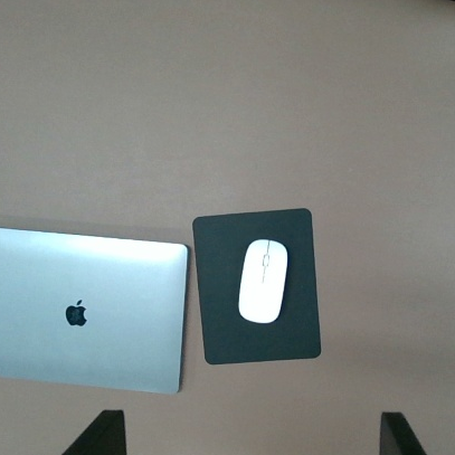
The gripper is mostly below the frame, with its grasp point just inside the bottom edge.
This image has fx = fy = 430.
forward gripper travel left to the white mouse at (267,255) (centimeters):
42.5
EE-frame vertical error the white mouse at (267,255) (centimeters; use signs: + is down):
-4.6
